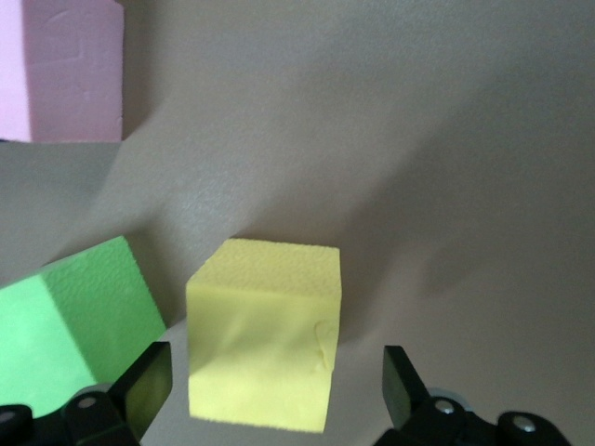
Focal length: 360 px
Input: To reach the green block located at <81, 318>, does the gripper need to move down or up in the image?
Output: Up
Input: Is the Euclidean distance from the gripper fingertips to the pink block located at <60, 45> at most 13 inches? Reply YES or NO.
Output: YES
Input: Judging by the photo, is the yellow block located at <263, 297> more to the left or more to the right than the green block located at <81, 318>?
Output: Right
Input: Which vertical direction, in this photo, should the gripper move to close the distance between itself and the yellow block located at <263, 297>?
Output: Up
